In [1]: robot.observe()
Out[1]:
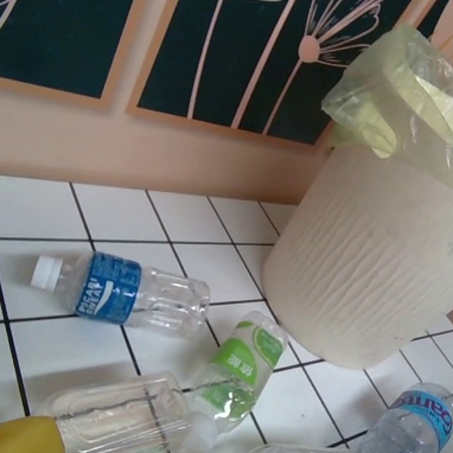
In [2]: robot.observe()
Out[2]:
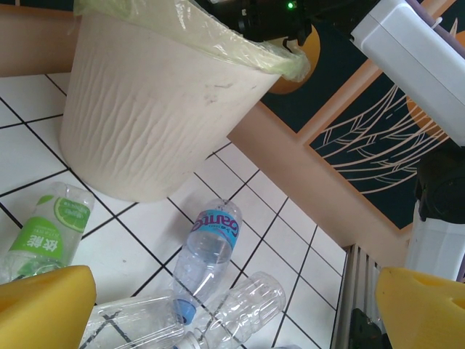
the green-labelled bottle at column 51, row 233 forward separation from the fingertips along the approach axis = 0.169 m
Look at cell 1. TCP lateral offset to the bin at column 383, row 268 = right: 0.097 m
